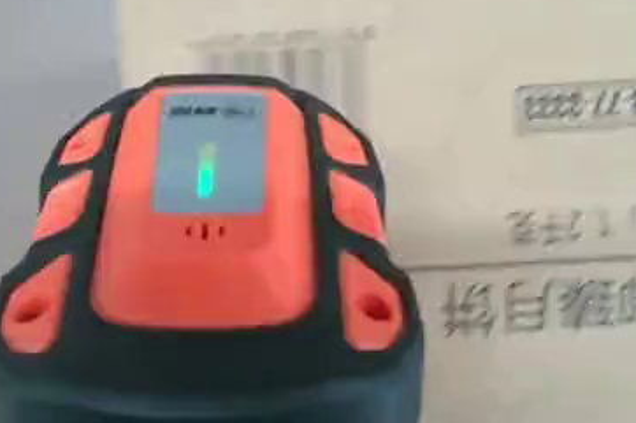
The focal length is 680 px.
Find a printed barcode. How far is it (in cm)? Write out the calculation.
Pixel: (322, 62)
Edge pixels: (198, 58), (366, 75)
Span in the image = √((366 - 198)² + (75 - 58)²) = 169 px
True span ≈ 5.5 cm
Distance from the camera = focal length · true span / span in the image = 680 · 5.5 / 169 = 22.1 cm
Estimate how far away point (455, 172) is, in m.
0.228
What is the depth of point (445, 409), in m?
0.246
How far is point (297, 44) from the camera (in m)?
0.222
